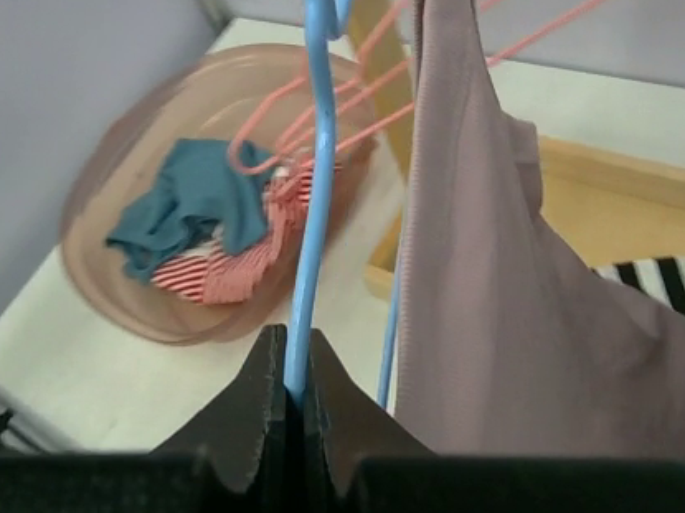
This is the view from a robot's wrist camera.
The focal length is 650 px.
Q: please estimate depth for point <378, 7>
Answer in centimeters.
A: ~50.9 centimeters.
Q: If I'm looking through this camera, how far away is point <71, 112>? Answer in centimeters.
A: ~94.5 centimeters.
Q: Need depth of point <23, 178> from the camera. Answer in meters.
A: ~0.912 meters.
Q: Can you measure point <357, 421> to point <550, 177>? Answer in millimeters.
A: ~723 millimeters.
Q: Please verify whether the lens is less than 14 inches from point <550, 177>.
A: No.
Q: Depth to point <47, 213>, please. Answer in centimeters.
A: ~96.4 centimeters.
